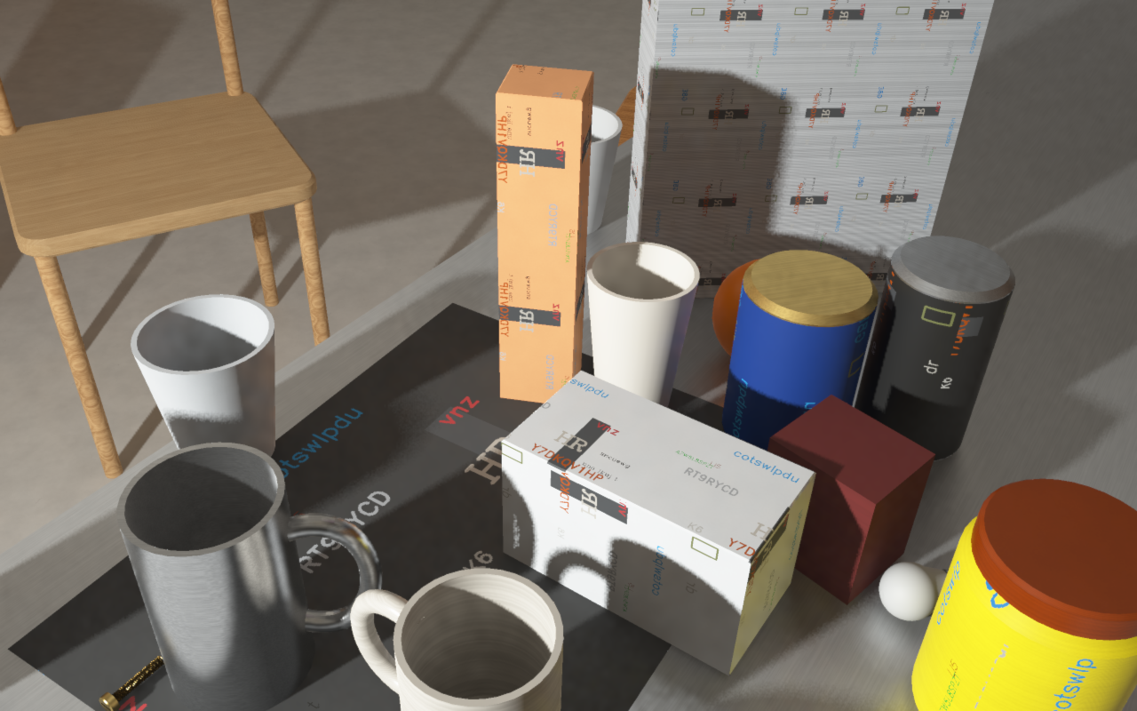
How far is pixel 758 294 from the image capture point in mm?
564

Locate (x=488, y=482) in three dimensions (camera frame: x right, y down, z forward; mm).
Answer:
(-46, 73, 599)

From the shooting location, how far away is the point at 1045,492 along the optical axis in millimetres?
441

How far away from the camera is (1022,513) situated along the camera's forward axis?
0.431 metres

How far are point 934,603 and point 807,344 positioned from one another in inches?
5.71

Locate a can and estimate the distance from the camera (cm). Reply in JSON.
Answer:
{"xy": [934, 339], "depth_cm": 56.5}

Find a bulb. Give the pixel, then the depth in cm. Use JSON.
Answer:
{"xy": [911, 590], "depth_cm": 51.0}

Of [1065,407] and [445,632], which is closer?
[445,632]

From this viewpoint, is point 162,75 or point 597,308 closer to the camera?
point 597,308

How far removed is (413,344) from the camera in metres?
0.703

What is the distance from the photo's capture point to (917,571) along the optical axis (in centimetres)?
51.5

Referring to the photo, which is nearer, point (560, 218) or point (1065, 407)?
point (560, 218)

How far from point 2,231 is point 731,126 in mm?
2198

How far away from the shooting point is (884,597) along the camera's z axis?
520 millimetres

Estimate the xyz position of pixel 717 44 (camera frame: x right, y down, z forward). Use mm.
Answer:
(92, -191, 643)

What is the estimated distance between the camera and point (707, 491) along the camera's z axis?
48.3 cm

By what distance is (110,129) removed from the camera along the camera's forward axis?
1762 mm

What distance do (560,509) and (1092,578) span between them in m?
0.232

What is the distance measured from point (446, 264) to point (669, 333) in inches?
9.69
